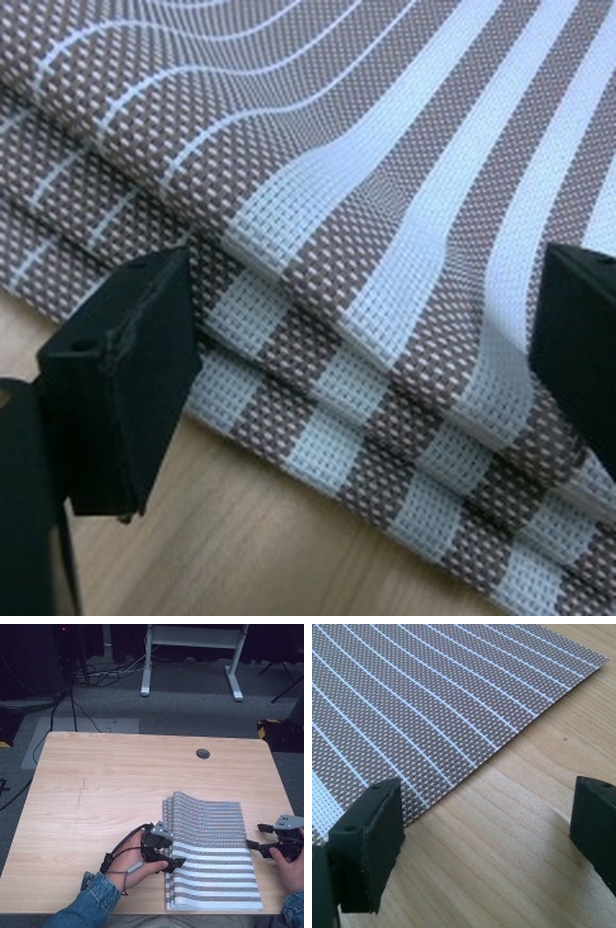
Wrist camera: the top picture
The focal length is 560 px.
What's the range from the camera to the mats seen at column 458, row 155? 154 mm
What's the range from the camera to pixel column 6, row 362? 112 mm
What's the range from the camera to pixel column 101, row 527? 103 mm
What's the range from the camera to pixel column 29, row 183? 111 mm
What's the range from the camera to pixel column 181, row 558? 104 mm
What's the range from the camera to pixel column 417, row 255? 110 mm
